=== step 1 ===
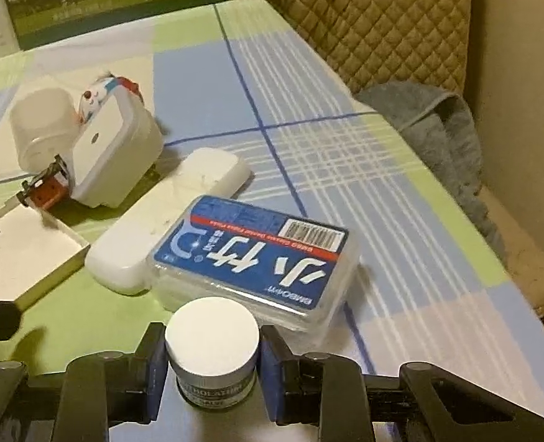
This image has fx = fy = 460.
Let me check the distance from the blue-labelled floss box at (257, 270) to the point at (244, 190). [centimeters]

Roughly 9.8 centimetres in a straight line.

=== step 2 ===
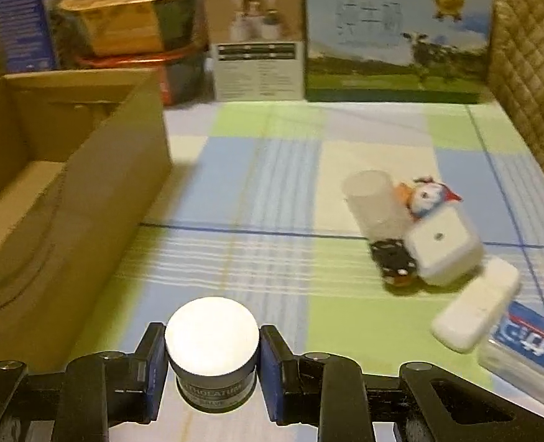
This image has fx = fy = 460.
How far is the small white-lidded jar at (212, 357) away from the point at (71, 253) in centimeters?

They're about 24.6 centimetres apart.

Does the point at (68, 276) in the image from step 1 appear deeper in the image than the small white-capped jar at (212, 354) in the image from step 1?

yes

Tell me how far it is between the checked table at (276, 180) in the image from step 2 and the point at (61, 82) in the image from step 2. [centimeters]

About 27.0 centimetres, straight-line.

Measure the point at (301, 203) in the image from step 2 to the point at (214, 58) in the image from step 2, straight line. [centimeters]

27.4 centimetres or so.

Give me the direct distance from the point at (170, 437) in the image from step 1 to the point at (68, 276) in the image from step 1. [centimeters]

They're about 11.0 centimetres apart.

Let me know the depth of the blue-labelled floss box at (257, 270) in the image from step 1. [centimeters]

Maybe 19.0 centimetres.

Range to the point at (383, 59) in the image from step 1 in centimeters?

Maybe 73.4 centimetres.

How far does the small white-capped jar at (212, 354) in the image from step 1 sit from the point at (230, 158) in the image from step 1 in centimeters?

Roughly 16.8 centimetres in a straight line.

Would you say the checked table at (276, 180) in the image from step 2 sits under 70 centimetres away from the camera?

yes

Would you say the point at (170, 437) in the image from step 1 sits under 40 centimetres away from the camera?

yes

